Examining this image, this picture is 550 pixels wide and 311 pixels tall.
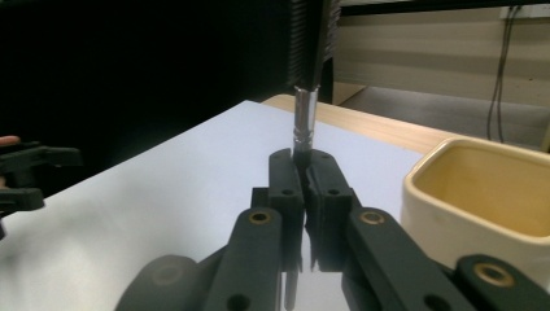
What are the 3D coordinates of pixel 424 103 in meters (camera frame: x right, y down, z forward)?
(0.887, -0.307, 1.655)

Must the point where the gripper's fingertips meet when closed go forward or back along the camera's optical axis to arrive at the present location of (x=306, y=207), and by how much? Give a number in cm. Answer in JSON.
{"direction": "back", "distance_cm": 2.1}

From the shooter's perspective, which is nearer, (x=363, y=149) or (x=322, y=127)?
(x=363, y=149)

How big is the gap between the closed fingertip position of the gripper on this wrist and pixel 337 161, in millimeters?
298

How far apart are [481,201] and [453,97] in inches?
60.09

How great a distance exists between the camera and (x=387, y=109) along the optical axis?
1.709 m

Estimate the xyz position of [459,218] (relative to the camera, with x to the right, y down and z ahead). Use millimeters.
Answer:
(102, 35, 154)

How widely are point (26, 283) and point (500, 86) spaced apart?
1.580m

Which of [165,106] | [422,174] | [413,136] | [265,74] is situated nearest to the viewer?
[422,174]

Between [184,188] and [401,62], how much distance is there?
1.393 meters

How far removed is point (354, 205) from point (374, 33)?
162.0 cm

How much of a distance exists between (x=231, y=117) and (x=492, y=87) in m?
1.216

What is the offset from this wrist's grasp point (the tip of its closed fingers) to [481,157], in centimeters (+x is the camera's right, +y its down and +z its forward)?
(14.4, -0.5, 9.4)

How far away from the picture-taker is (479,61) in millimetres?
1197

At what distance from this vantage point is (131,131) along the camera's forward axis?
0.865 metres

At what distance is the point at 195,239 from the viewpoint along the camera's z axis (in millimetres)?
336

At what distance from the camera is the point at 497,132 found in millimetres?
1333

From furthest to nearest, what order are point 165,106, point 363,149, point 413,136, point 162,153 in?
point 165,106
point 162,153
point 413,136
point 363,149

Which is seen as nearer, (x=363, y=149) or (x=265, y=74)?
(x=363, y=149)

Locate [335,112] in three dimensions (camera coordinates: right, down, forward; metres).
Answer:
(0.124, -0.087, 0.575)

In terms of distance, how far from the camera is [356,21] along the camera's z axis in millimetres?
1507

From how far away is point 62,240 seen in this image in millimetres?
387

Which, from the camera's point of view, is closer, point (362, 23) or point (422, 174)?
point (422, 174)

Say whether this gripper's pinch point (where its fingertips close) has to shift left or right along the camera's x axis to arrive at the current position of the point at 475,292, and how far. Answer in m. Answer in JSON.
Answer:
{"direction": "right", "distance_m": 0.026}

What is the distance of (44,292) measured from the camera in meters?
0.316

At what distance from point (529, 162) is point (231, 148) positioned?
39.7cm

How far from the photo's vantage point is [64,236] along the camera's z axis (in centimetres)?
39.4
